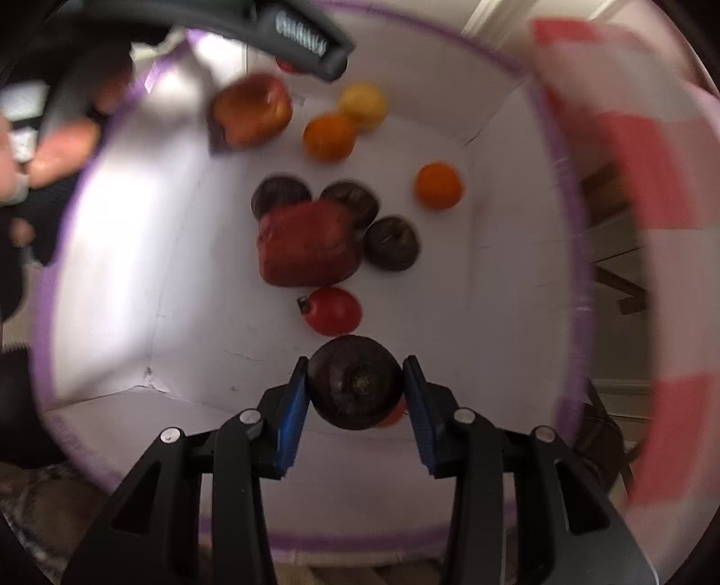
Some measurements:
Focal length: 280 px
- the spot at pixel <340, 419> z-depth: 0.10 m
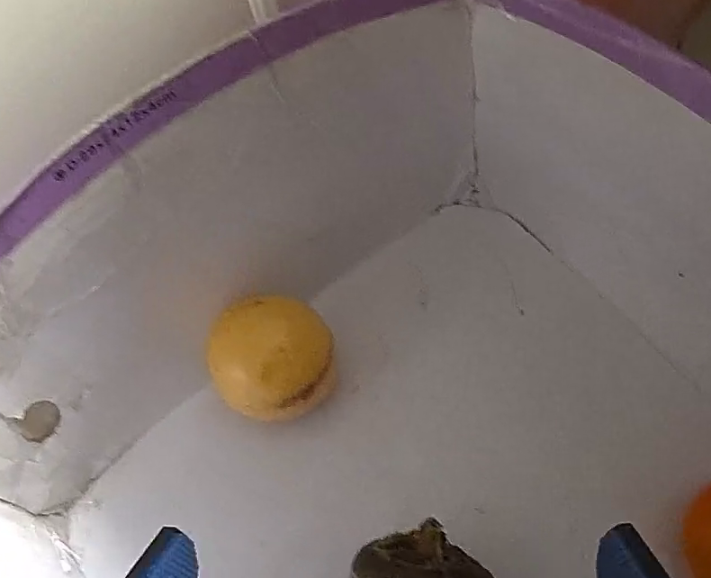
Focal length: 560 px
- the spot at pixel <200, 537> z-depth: 0.19 m
